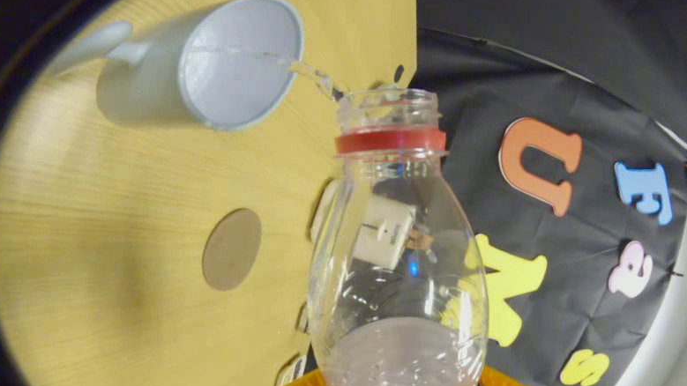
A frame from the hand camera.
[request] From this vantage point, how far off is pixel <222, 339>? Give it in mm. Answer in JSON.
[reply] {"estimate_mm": 362}
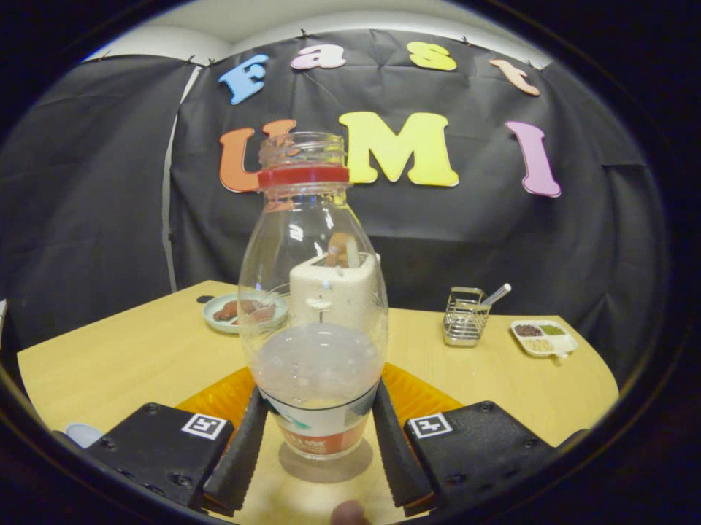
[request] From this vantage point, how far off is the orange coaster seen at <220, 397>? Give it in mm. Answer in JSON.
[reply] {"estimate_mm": 85}
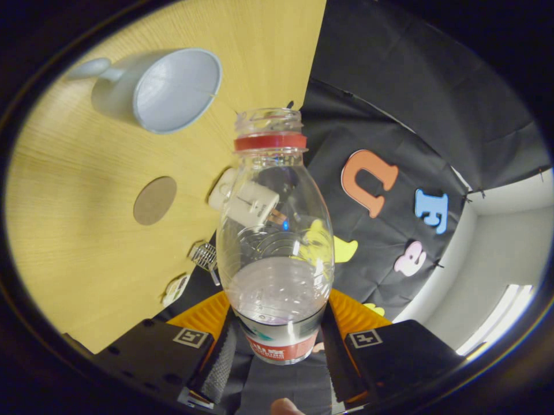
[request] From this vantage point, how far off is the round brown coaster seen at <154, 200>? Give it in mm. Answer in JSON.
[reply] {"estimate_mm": 331}
